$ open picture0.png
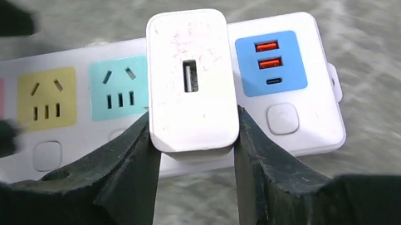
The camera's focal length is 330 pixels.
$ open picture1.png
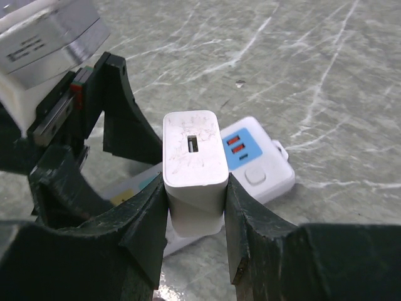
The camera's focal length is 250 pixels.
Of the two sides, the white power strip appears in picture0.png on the left.
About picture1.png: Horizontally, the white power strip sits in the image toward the right.
